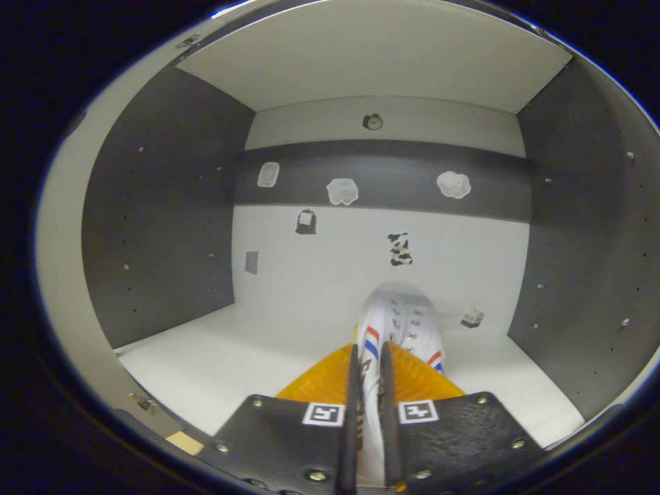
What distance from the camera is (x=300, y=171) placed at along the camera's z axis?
1.037ft

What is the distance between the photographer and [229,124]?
29.4 cm

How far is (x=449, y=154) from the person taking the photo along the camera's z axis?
0.248 metres

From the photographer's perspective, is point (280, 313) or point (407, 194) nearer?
point (407, 194)

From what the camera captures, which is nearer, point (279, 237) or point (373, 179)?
point (373, 179)

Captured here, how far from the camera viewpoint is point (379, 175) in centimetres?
28.2

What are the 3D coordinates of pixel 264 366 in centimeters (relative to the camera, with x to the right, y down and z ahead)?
(-7.9, 14.8, 20.6)

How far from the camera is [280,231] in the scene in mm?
336

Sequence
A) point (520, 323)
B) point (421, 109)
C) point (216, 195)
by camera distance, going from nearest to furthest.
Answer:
point (520, 323) < point (421, 109) < point (216, 195)

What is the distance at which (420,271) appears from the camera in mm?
279

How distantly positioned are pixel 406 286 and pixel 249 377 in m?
0.240

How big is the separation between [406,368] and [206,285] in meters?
0.328

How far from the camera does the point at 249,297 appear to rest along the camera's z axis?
0.373 m

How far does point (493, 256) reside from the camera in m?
0.243

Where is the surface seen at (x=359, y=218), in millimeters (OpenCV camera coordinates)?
(39, -44, 297)

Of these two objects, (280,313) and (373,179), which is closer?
(373,179)

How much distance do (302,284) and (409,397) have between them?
0.895 feet

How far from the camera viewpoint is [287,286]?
344 mm

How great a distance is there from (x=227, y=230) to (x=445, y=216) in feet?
1.137

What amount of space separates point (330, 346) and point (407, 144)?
33.2 cm

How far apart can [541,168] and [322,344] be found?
0.408 m

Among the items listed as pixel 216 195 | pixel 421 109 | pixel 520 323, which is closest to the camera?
pixel 520 323

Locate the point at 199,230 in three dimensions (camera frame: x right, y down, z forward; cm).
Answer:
(-20.3, -3.0, 29.5)
